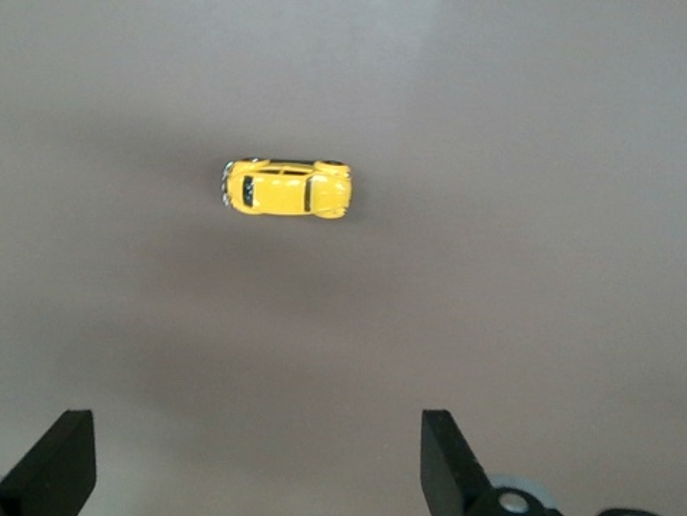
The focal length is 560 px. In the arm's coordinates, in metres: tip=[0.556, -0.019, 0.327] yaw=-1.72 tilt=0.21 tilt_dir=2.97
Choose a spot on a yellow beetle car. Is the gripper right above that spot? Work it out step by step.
Yellow beetle car: pixel (259, 185)
Going straight down, the gripper lands at: (282, 178)
Gap right in the image ≈ -0.020 m
Gap up in the image ≈ -0.004 m
Image right, in the arm's axes = (cos(yaw), sin(yaw)) = (cos(-1.72), sin(-1.72)) = (-0.149, -0.989)
Image up, in the arm's axes = (-sin(yaw), cos(yaw)) = (0.989, -0.149)
Move = gap right × image right + gap up × image up = -0.020 × (-0.149, -0.989) + (-0.004) × (0.989, -0.149) = (-0.001, 0.020) m
Target = tip + move = (0.556, -0.019) + (-0.001, 0.020) = (0.555, 0.001) m
Length of the move = √((-0.001)² + 0.020²) = 0.02002 m
Lined up (within 0.02 m)? 0.02002 ≥ 0.02, so no
